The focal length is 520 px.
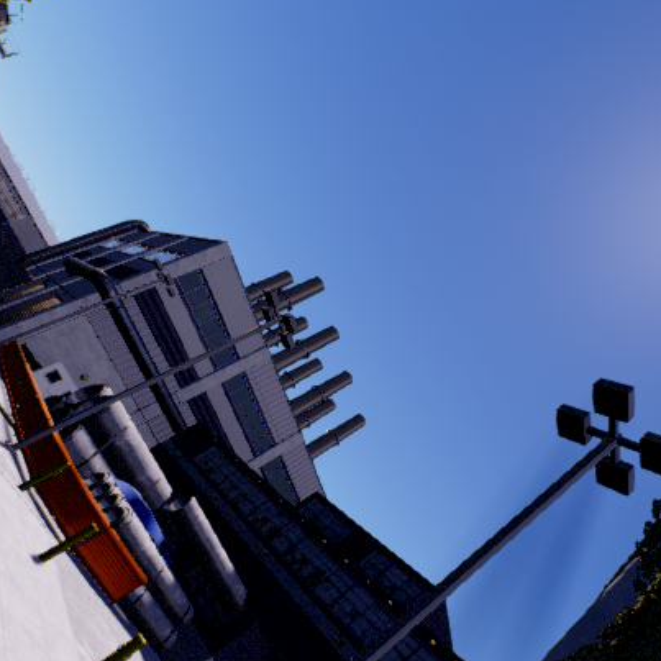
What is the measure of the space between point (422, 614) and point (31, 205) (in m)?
83.5

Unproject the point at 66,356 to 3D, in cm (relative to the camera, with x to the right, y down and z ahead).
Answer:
(-1598, 195, 3382)

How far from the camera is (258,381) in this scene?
4083 centimetres

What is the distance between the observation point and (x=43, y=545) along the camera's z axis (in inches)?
485

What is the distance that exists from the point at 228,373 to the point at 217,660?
900 inches

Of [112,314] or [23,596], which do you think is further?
[112,314]

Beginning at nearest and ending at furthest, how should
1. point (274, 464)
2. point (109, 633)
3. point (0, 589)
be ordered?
point (0, 589), point (109, 633), point (274, 464)

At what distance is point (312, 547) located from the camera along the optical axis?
2208 centimetres

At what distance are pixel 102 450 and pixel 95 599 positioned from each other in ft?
31.6

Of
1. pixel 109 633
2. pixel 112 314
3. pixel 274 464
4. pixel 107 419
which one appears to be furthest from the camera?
pixel 274 464

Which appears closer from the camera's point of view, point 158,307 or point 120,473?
point 120,473

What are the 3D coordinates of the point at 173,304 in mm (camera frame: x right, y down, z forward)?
(-10305, -1387, 36659)

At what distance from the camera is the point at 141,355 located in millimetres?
34608

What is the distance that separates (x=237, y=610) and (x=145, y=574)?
503 cm

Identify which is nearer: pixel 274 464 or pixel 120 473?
pixel 120 473

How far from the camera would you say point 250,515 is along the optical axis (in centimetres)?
2534

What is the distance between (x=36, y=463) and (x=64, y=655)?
9.78 meters

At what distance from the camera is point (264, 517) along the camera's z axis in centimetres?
2488

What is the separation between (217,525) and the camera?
25166 millimetres

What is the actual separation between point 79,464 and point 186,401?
15899 mm

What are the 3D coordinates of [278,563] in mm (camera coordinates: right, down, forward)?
(-2235, 10075, 21593)

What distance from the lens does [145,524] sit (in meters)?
21.5

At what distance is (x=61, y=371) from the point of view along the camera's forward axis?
33.9 metres
